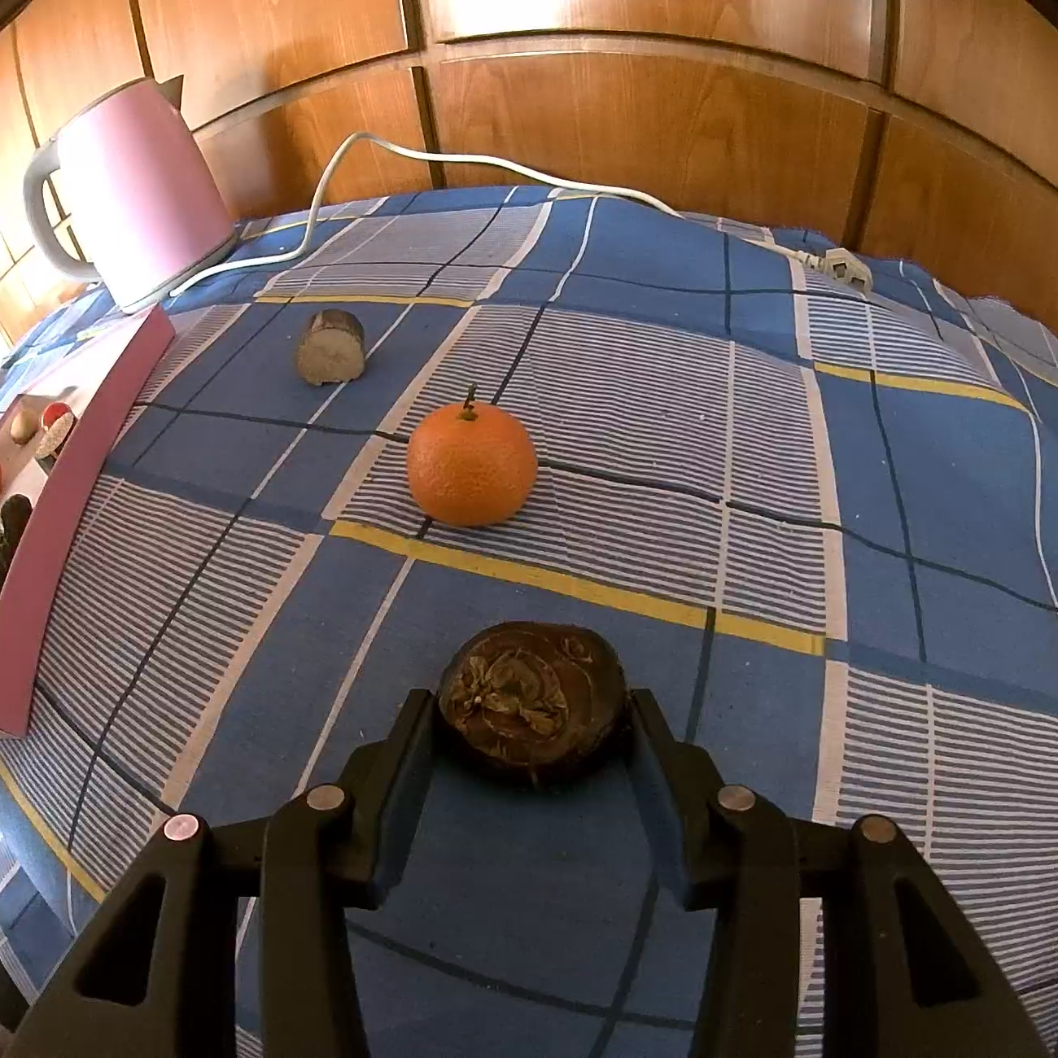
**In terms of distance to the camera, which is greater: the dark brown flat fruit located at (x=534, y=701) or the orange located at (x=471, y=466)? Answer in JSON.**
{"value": "orange"}

